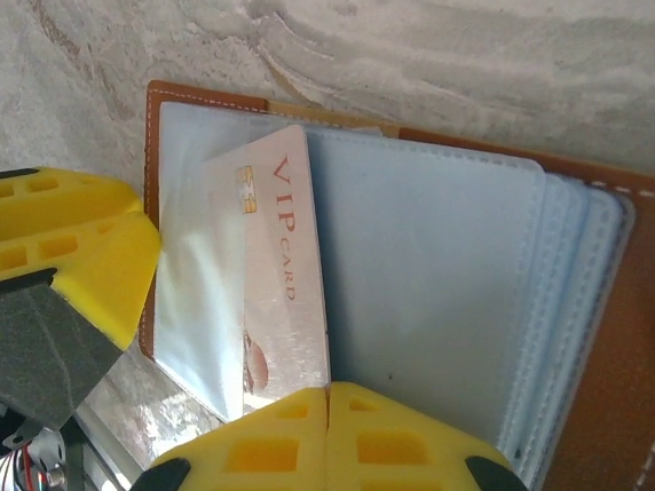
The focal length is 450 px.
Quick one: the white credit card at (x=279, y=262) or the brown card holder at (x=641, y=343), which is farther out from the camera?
the white credit card
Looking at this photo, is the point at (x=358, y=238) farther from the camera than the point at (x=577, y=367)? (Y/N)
Y
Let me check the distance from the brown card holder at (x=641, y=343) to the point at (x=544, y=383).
16 millimeters
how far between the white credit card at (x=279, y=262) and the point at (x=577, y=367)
63 millimeters
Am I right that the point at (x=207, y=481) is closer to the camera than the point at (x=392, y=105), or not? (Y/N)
Y
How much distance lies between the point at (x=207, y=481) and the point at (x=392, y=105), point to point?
76 millimeters
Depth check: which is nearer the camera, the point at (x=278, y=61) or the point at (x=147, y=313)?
the point at (x=278, y=61)
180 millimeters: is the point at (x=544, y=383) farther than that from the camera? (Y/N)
N
